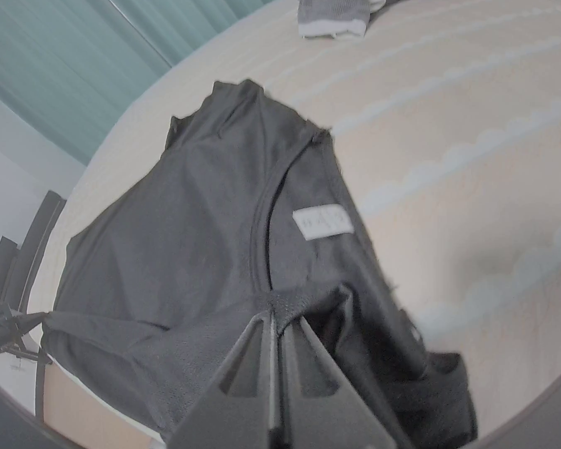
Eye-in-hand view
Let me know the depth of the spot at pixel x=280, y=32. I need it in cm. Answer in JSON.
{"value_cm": 35.9}
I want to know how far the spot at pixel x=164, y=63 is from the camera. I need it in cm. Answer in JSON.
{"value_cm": 118.7}
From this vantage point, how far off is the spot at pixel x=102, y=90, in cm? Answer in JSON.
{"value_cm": 123.6}
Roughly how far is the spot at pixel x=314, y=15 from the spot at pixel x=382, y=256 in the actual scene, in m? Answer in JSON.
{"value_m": 0.361}
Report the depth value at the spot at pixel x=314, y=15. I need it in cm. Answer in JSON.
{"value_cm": 24.1}
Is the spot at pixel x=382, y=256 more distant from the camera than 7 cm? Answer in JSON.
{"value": true}
